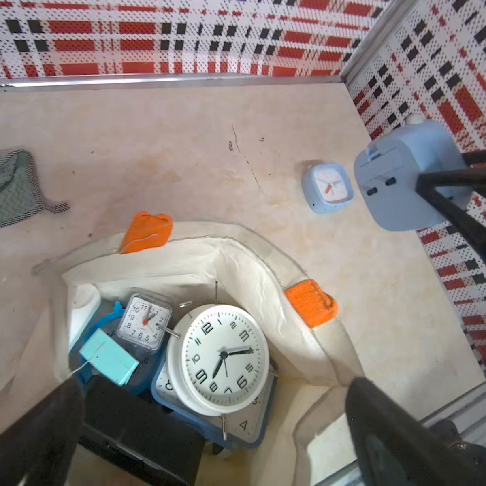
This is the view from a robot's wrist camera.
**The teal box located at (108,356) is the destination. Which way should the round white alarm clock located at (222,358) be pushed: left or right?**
Left.

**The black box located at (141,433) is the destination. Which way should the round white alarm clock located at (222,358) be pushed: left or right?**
Left.

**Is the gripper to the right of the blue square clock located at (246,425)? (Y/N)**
N.

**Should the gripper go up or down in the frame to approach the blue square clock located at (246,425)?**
Down.

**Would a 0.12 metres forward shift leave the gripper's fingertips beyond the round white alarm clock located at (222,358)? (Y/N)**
N.

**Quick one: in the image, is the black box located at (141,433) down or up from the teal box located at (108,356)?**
Down.

